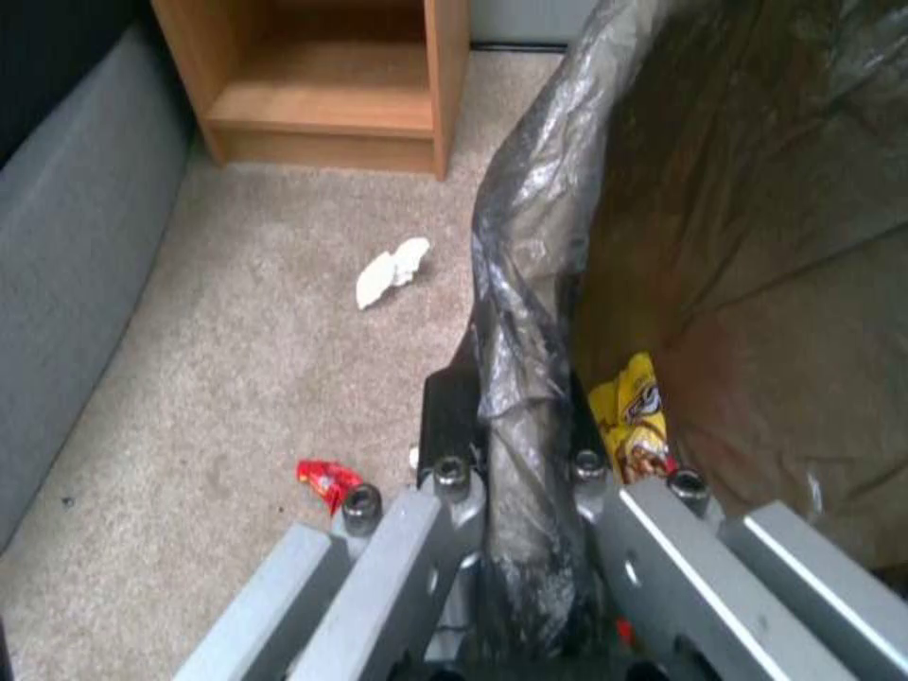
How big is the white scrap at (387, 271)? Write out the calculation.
Physical span ≈ 11.1 cm
Edges: (356, 290), (428, 248)
Span in the image = √((428 − 356)² + (290 − 248)²) = 83 px
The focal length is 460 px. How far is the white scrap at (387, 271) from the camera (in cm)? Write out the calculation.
Depth = focal length × physical span / span in the image = 460 × 11.1 / 83 = 61.5 cm
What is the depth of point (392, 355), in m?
0.609
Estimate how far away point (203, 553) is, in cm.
49.0
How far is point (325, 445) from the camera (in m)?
0.550
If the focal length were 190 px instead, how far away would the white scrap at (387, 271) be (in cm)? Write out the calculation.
Depth = focal length × physical span / span in the image = 190 × 11.1 / 83 = 25.4 cm
